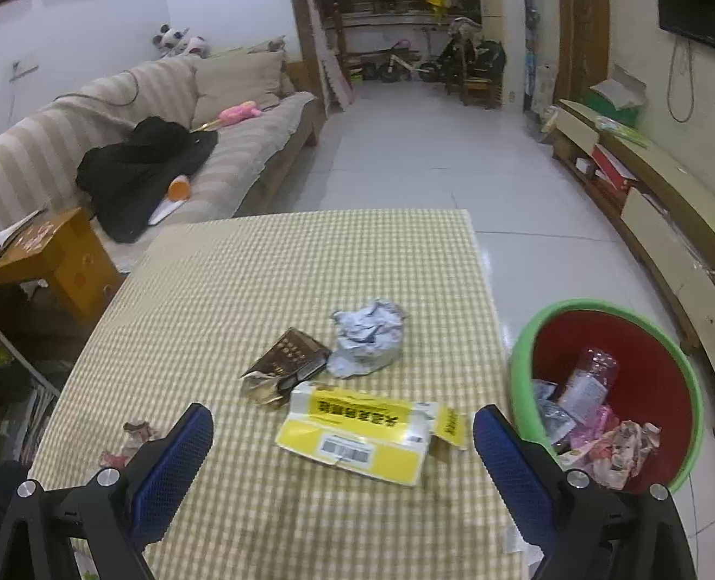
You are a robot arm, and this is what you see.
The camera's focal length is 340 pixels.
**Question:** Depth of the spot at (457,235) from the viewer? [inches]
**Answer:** The depth is 17.8 in.

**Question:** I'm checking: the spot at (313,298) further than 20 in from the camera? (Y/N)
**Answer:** N.

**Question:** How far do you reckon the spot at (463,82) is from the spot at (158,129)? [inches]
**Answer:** 103.9 in or so.

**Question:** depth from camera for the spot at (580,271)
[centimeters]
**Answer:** I'd say 102.0 cm.

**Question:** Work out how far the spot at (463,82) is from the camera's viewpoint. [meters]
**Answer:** The camera is 2.517 m from the spot at (463,82).

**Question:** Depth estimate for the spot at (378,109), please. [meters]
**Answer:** 2.626 m or so.

